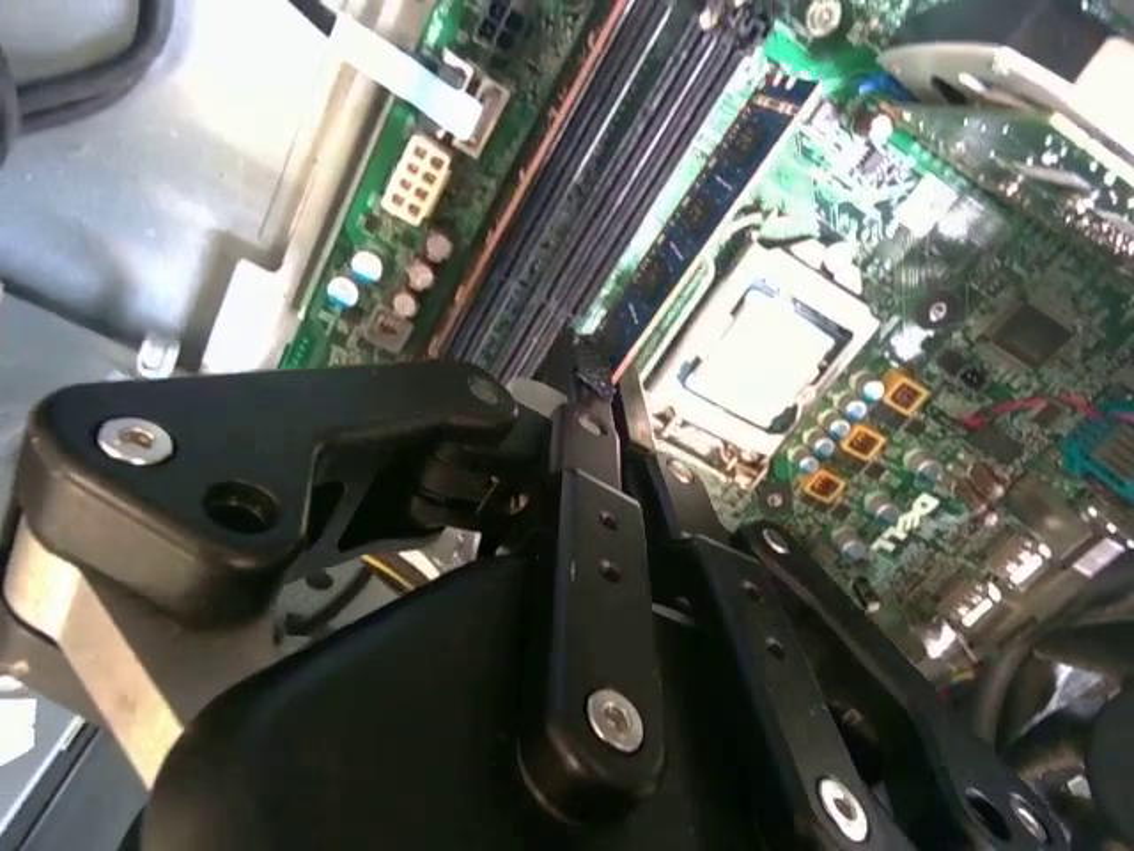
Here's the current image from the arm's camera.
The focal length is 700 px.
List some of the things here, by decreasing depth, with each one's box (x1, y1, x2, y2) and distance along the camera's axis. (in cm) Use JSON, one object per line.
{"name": "red wire", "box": [959, 394, 1134, 429], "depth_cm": 21.6}
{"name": "green motherboard", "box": [282, 0, 1134, 661], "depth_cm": 19.8}
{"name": "black cable", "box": [0, 0, 175, 163], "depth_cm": 17.1}

